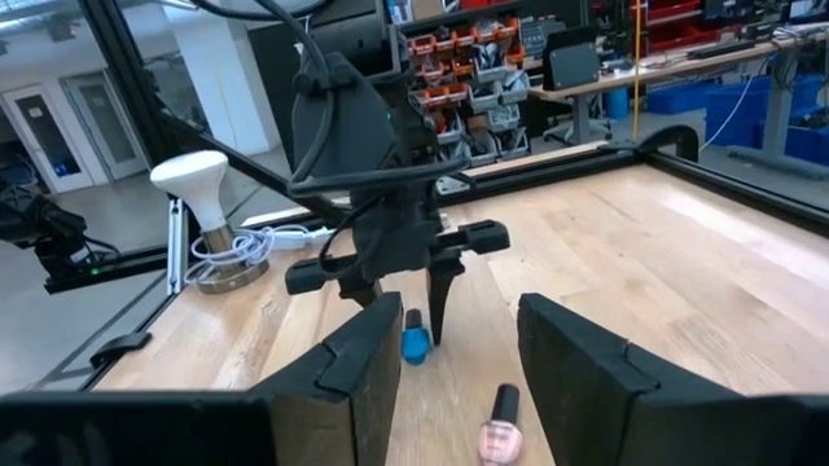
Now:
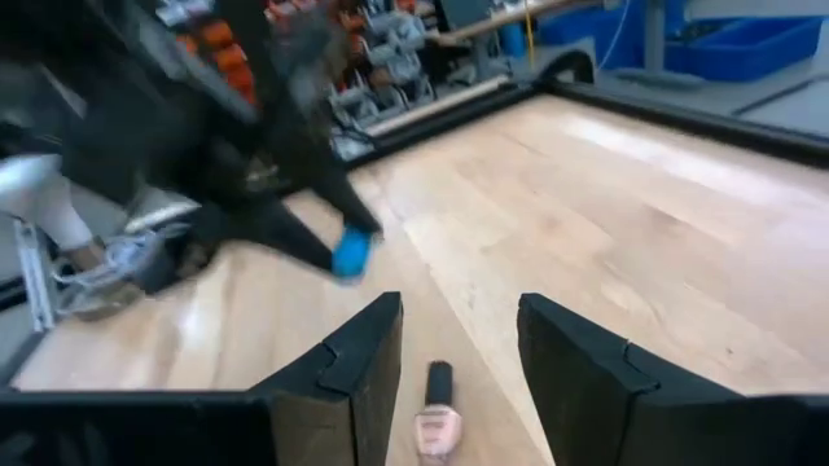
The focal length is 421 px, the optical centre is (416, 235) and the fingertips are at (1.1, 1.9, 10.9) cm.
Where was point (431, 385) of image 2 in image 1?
[499, 403]
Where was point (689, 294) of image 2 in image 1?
[764, 373]
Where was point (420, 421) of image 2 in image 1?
[485, 432]
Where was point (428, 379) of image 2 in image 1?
[496, 399]
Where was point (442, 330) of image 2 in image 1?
[513, 358]
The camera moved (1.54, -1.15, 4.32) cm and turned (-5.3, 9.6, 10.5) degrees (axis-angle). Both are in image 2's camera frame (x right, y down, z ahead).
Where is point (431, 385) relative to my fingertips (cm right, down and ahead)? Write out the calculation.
In image 1: (499, 403)
Lens distortion: small
Without the rotation = (499, 403) rotated by (5.3, -9.6, -10.5) degrees = (450, 346)
Parallax in y = 346 - 385 = -39 px
Pixels from centre = 346 - 235 = 111 px
Depth = (focal length * move down - pixels from centre * move ahead) / parallax = (421 * (-1.15) - 111 * 4.32) / (-39) = (-484.15 - 479.52) / (-39) = -963.67 / (-39) = 24.7 cm
Right of the camera = (x - centre x) * depth / focal length = (431 - 416) * 24.7 / 421 = 0.9 cm
Down from the camera = (y - centre y) * depth / focal length = (385 - 235) * 24.7 / 421 = 8.8 cm
Offset = (right, down, depth) - fingertips = (0.9, 8.8, 24.7) - (1.1, 1.9, 10.9) = (-0.2, 6.9, 13.8) cm
Would the fingertips close on that exact spot? no
